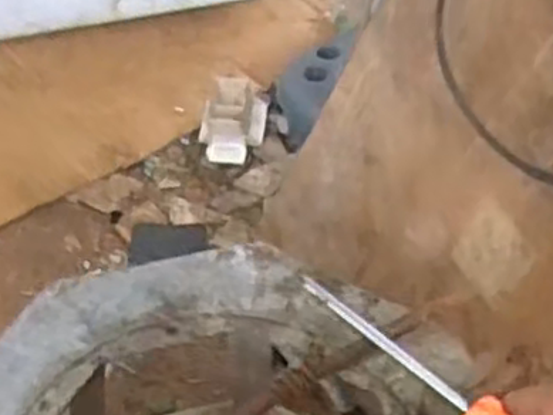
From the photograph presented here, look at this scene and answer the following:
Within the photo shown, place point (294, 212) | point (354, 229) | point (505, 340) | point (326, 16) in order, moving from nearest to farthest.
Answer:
1. point (505, 340)
2. point (354, 229)
3. point (294, 212)
4. point (326, 16)

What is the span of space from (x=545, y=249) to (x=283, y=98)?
0.562 m

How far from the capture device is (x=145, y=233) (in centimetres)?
123.5

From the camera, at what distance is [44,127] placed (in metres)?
1.315

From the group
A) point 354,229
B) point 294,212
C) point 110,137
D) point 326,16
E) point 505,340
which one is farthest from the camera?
point 326,16

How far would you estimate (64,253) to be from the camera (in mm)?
1196

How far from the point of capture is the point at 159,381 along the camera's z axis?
1.091m

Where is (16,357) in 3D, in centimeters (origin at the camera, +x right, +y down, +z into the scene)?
(-18.2, 10.5, 66.6)

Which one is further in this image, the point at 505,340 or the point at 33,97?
the point at 33,97

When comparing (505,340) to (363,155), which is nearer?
(505,340)

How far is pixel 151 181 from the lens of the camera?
4.264 feet

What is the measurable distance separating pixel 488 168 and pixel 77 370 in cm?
46.6

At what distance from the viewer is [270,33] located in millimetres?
1516

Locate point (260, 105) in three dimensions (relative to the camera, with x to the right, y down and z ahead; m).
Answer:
(-0.023, -0.145, 1.378)

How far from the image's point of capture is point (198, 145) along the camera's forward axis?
1.360 meters

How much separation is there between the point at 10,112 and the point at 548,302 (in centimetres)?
78.2

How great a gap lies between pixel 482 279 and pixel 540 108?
0.557ft

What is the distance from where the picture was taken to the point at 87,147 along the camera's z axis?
4.279ft

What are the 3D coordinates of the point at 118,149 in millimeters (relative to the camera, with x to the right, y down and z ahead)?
(-217, -79, 1313)

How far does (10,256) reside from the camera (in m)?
1.174

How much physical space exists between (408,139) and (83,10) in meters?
0.613

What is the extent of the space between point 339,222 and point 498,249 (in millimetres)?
225

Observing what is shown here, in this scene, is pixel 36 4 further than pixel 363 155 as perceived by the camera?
Yes
